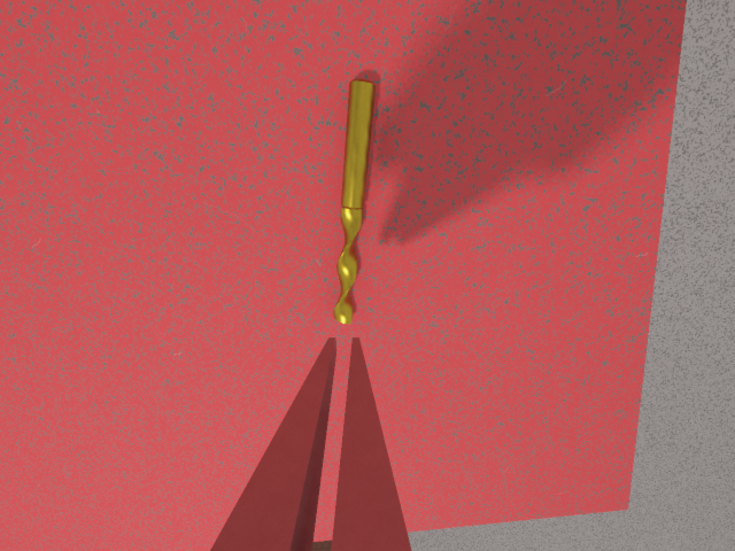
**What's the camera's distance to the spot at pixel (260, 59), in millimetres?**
Around 134 millimetres.

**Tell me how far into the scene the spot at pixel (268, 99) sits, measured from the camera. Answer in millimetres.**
Around 140 millimetres.

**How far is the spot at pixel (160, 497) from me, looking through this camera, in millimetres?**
Around 268 millimetres.

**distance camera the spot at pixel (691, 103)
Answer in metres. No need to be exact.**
Around 0.90 metres.

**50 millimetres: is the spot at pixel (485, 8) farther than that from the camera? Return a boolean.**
True

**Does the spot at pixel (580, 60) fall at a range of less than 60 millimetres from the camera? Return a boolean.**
False

